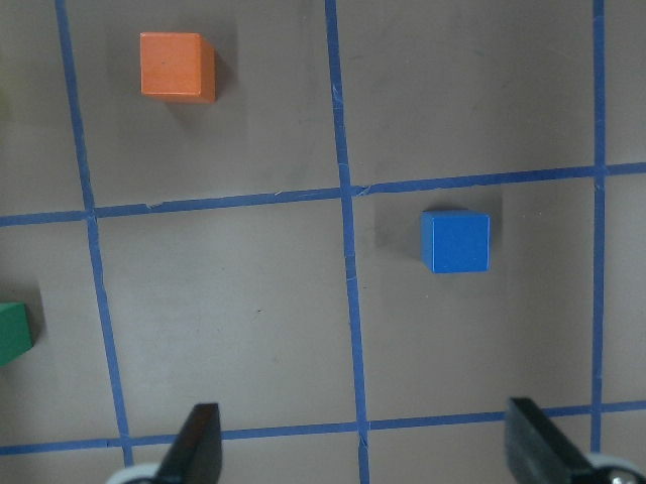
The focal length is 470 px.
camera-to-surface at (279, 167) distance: 43.9 cm
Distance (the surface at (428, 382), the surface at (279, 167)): 25.8 cm
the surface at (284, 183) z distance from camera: 44.1 cm
